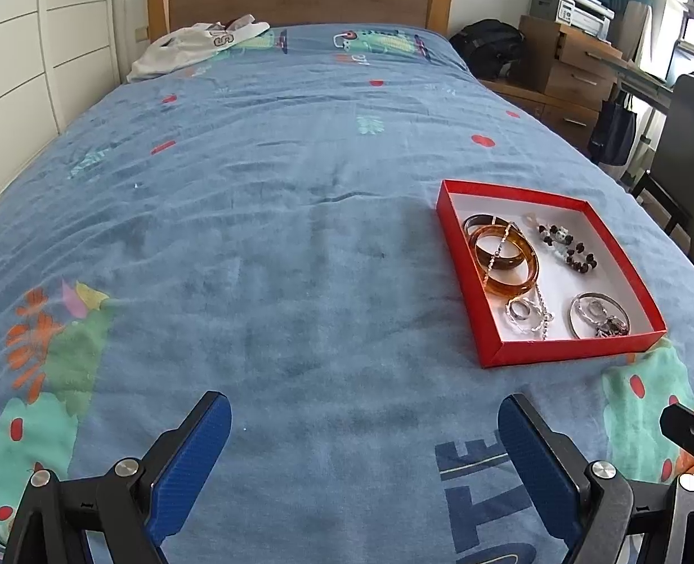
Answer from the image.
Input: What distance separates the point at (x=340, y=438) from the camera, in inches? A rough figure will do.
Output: About 8 inches.
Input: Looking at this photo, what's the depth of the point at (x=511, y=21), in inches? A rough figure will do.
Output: Roughly 54 inches.
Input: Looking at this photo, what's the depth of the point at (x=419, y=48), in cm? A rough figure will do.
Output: I'd estimate 114 centimetres.
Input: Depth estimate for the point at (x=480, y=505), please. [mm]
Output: About 171 millimetres.
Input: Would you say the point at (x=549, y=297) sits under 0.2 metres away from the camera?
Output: nope
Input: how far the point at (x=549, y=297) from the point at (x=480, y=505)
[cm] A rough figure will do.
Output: Estimated: 20 centimetres.
